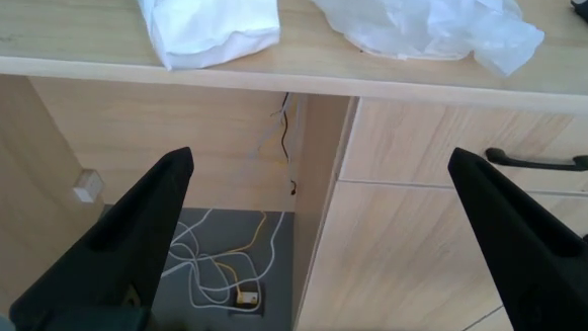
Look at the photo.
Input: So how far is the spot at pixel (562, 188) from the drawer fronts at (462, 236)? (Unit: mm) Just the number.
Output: 144
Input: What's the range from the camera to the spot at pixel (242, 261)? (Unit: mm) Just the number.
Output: 1207
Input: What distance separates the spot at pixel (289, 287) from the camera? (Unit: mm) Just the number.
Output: 1151
